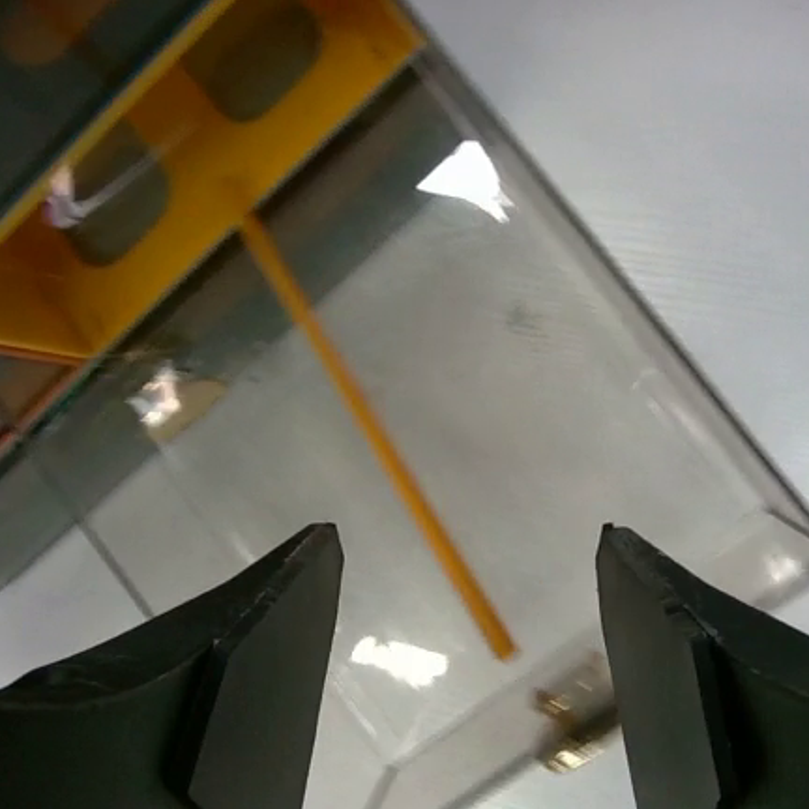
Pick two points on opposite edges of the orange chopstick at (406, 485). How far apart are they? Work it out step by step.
Physical span: about 20.7 cm
Opposite edges: (242, 216), (510, 657)
Apparent span = sqrt((510 - 242)^2 + (657 - 216)^2) = 516 px
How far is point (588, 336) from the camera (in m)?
0.312
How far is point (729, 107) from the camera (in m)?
0.302
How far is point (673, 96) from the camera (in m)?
0.307
